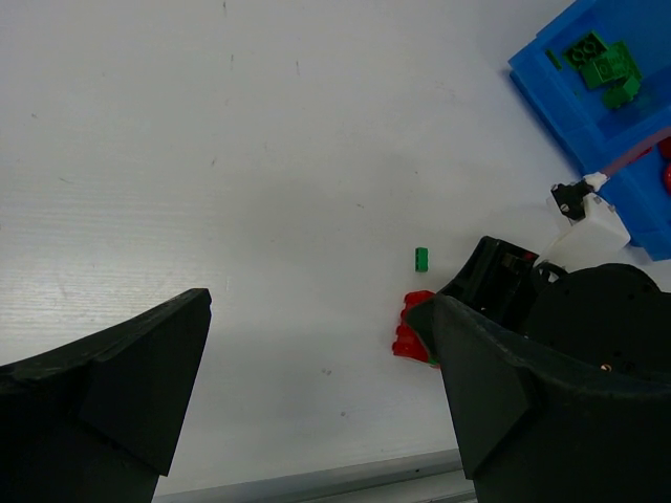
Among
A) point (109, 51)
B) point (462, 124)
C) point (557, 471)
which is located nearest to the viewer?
point (557, 471)

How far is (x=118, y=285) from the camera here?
324 mm

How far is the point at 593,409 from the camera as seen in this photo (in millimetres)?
57

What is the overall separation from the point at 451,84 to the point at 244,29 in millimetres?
234

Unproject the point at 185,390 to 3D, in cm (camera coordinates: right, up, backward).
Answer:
(-4.7, -4.2, -12.9)

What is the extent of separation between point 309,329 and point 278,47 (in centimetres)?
27.6

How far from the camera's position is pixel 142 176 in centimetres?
34.3

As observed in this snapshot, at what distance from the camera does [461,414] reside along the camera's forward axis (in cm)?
11.5

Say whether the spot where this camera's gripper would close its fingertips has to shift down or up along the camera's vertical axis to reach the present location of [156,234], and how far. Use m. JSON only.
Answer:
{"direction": "up", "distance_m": 0.034}

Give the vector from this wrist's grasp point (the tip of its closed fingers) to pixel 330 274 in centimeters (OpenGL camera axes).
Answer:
(0.2, -0.1, -23.5)

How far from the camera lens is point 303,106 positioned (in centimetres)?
40.3

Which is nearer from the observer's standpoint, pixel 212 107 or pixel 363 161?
pixel 212 107

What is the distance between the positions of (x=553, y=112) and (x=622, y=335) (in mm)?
384

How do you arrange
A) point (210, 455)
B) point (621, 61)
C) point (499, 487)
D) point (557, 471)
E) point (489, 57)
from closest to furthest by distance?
point (557, 471), point (499, 487), point (210, 455), point (489, 57), point (621, 61)

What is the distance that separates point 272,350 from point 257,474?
100 millimetres

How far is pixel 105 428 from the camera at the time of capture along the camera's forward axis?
3.30 inches

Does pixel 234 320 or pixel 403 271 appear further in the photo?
pixel 403 271

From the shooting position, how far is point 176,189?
13.80 inches

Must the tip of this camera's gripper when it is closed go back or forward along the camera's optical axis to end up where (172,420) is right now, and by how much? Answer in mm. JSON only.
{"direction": "back", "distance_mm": 31}

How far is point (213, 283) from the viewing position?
348 millimetres

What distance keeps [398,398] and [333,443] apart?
0.073m

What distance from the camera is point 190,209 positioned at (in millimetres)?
351

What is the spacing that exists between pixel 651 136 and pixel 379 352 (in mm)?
351

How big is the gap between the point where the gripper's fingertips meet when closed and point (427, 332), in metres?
0.216

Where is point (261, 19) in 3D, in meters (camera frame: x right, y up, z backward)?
(-0.073, 0.233, -0.404)

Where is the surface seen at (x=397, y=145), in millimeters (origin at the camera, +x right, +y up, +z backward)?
(65, 116, -432)

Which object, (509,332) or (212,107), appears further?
(212,107)
